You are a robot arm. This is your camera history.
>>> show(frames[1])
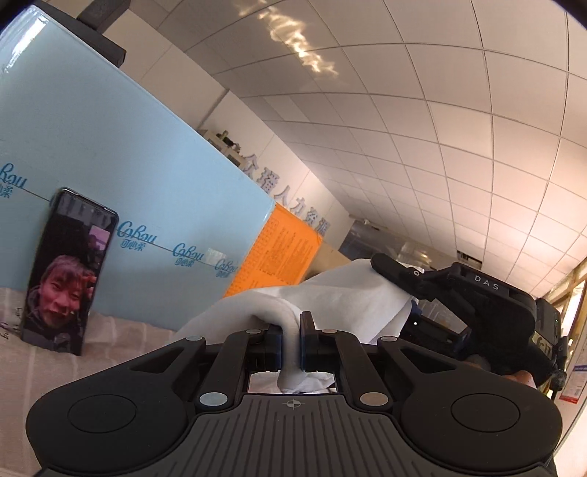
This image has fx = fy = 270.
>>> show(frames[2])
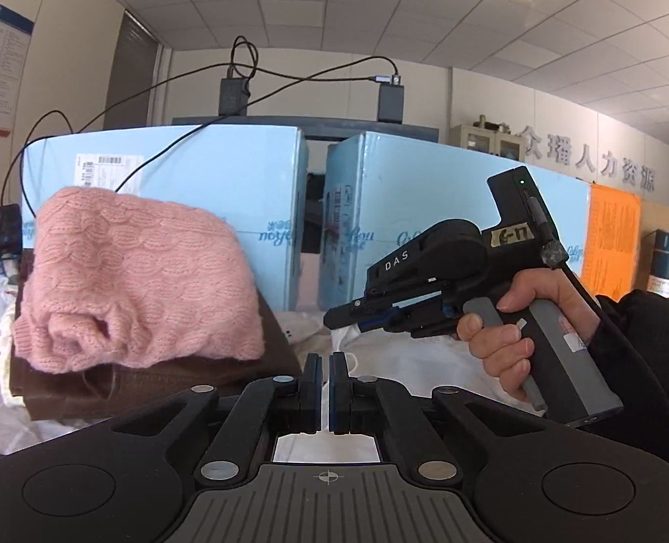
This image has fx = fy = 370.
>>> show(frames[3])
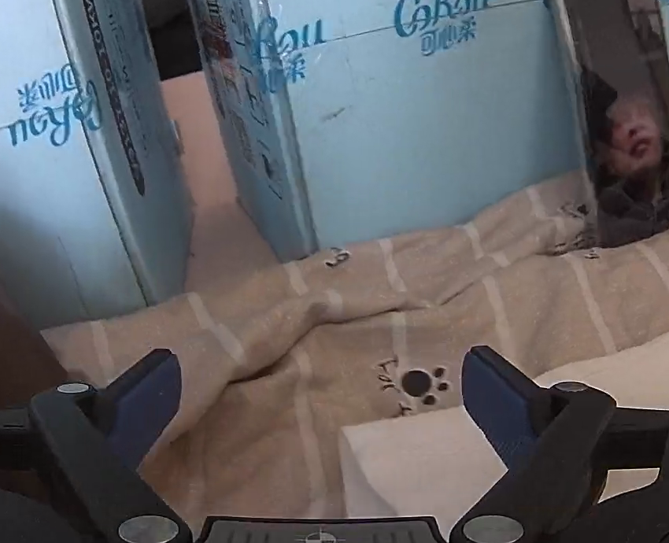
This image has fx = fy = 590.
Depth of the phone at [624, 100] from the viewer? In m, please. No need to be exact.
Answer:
0.3m.
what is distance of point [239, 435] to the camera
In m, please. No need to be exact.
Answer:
0.2m.
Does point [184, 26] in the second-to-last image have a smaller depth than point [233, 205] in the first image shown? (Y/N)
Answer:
N.
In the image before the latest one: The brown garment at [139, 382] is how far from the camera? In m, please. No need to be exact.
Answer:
0.2m.
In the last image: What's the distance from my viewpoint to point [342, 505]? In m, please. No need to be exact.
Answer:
0.2m.
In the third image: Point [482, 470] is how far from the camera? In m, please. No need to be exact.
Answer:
0.2m.
